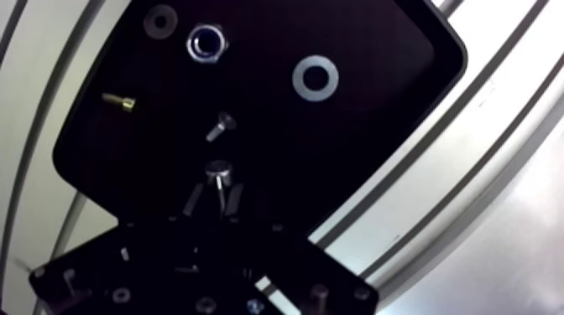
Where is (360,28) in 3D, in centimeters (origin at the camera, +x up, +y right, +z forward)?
(7.0, 4.2, 14.9)

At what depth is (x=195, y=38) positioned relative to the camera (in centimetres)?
13.9

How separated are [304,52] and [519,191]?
192 mm

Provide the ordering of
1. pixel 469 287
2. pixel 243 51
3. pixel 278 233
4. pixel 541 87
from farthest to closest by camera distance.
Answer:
pixel 469 287 → pixel 541 87 → pixel 243 51 → pixel 278 233

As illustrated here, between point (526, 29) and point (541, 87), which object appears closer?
point (526, 29)

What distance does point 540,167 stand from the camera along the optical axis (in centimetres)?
18.8

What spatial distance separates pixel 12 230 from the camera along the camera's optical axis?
0.197 metres

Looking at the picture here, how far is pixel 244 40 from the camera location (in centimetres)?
14.9

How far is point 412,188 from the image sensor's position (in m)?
0.198

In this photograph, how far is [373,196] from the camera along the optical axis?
20.0 centimetres

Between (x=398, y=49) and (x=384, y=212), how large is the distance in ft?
0.348

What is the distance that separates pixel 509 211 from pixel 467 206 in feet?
0.131

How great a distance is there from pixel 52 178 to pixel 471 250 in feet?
1.021

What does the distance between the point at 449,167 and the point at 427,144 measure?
0.085 feet

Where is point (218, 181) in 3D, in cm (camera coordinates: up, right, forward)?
(-0.8, -3.1, 16.7)

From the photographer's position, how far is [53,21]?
0.442ft

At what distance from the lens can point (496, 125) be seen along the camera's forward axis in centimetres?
18.1

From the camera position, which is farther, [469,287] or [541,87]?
[469,287]

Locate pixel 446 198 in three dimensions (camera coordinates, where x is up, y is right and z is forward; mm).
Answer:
(-24, 121, 208)

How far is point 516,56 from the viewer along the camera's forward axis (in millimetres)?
161

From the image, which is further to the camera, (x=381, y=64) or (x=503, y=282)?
(x=503, y=282)

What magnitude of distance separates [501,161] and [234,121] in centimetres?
19.1

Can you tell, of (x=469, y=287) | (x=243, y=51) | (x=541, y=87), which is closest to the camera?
(x=243, y=51)
